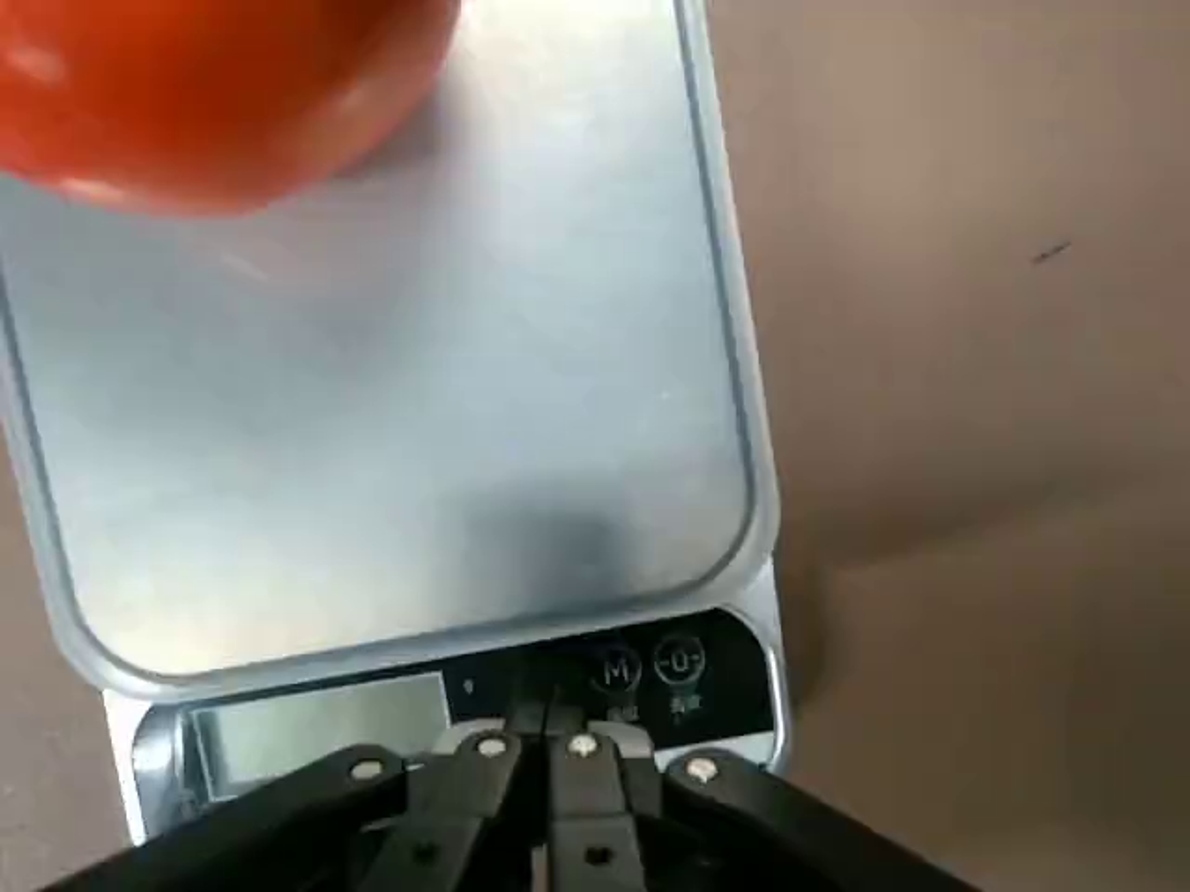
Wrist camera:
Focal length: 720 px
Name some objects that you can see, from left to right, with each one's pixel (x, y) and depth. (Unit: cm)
1. red tomato: [144, 104], 8.6 cm
2. silver digital kitchen scale: [302, 478], 14.0 cm

